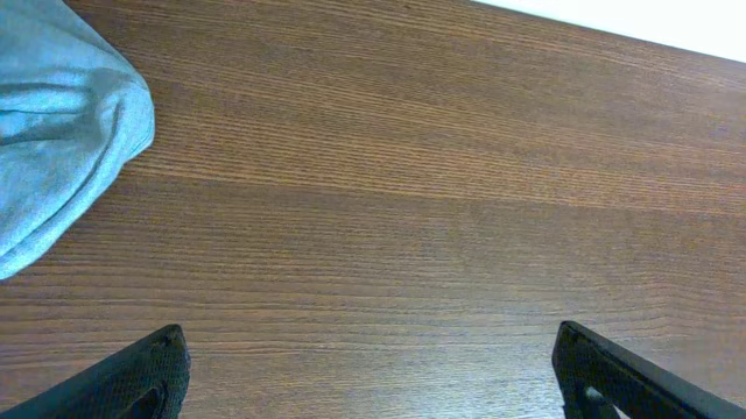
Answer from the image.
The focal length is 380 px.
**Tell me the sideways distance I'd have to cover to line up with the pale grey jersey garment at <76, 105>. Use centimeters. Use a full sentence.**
The side offset from the fingertips to the pale grey jersey garment at <76, 105> works out to 16.0 cm to the left.

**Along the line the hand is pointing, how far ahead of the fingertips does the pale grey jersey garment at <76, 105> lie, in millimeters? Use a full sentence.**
Along where the gripper points, the separation between its tips and the pale grey jersey garment at <76, 105> is 135 mm.

